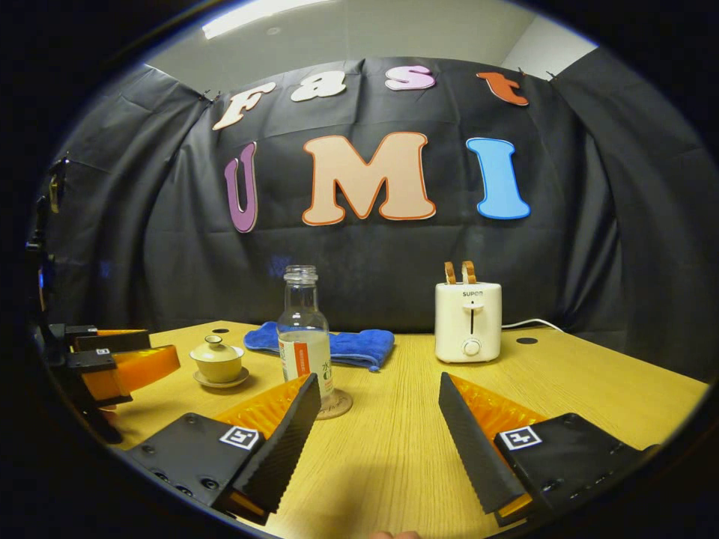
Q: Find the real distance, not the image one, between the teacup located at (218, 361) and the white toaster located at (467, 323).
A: 41.0 cm
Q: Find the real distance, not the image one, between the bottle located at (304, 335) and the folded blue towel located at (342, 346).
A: 21.7 cm
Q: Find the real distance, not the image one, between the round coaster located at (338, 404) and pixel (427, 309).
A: 41.2 cm
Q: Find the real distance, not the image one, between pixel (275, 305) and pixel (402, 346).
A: 42.1 cm
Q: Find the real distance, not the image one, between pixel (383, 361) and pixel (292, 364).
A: 22.5 cm
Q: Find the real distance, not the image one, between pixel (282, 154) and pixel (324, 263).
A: 43.0 cm
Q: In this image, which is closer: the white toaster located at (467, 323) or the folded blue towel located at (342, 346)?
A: The white toaster
